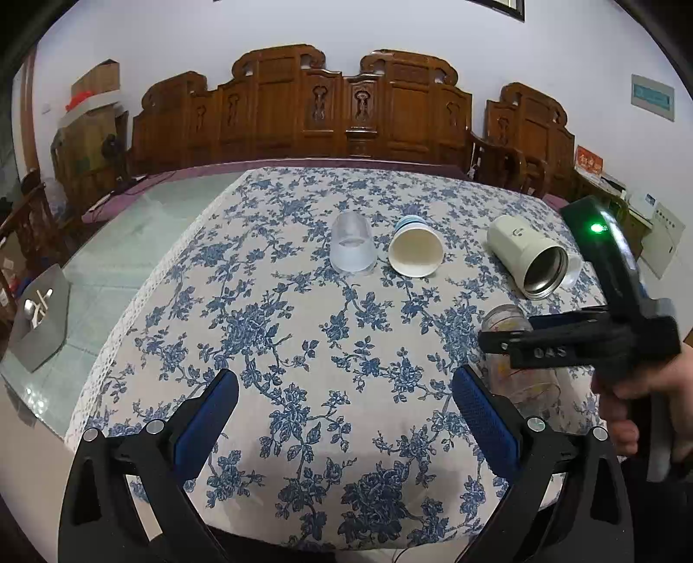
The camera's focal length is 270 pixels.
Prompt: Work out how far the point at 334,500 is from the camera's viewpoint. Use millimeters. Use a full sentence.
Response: The depth of the point at 334,500 is 153 mm.

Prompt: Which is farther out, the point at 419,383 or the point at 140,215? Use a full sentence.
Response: As for the point at 419,383 and the point at 140,215, the farther away is the point at 140,215.

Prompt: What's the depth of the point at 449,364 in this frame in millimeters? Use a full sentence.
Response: Seen from the camera, the point at 449,364 lies at a depth of 248 mm.

